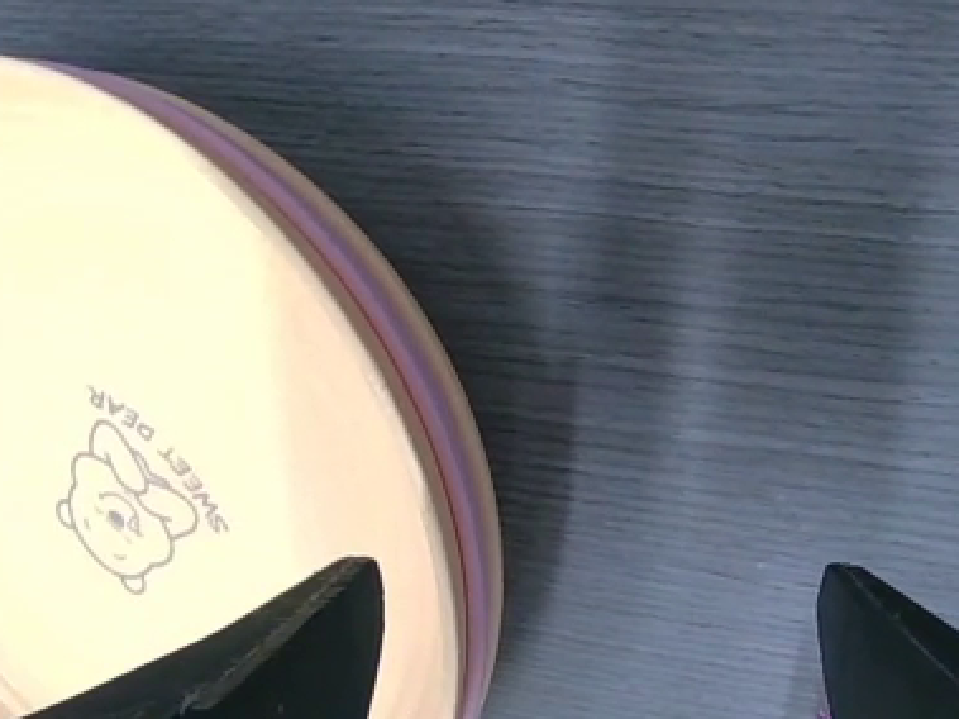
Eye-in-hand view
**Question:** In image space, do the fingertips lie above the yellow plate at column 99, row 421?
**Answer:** no

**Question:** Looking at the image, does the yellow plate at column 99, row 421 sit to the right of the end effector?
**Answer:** no

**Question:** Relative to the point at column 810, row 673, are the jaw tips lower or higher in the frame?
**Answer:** higher

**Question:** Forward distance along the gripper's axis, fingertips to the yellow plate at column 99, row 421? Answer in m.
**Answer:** 0.074

